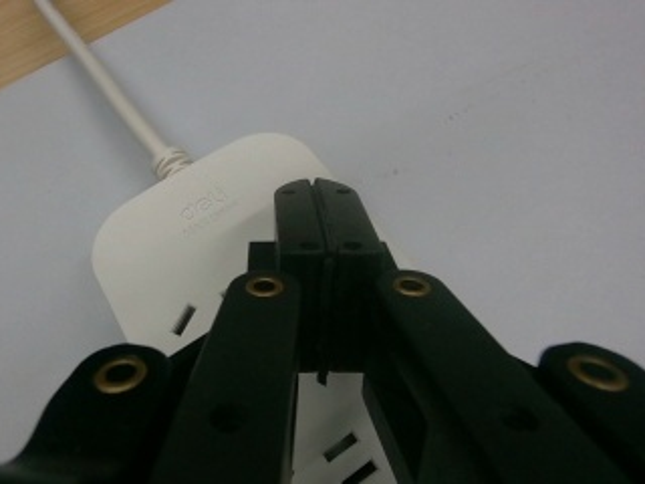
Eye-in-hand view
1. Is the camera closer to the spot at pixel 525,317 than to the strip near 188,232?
no
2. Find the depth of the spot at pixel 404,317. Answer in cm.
7.2 cm
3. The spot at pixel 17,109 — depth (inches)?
6.9 in
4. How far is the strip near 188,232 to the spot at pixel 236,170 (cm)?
2.3 cm
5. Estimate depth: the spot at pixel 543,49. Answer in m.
0.188 m
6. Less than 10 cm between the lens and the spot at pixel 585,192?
no
